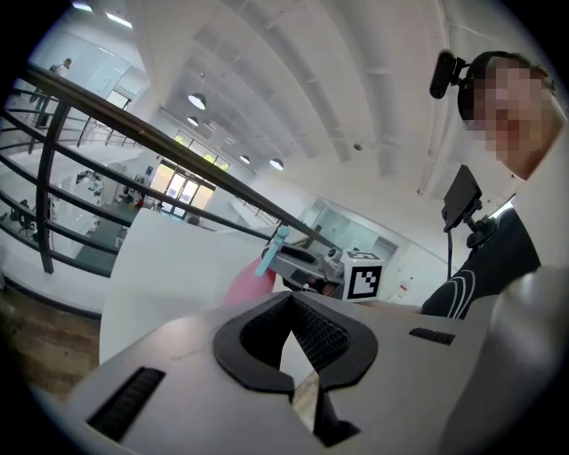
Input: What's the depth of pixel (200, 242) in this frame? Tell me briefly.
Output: The depth is 0.47 meters.
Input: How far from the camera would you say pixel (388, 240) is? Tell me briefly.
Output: That's 4.69 meters.
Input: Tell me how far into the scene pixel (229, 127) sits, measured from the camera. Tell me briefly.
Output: It's 5.34 meters away.
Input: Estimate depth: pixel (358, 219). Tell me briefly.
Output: Pixel (358, 219) sits about 5.26 meters away.
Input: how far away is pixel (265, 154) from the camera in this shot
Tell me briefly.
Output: Its depth is about 6.98 meters.
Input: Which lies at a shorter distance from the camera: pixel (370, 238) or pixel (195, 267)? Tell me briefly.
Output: It's pixel (195, 267).
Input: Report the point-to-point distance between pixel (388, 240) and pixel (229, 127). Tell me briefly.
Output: My estimate is 8.73 meters.
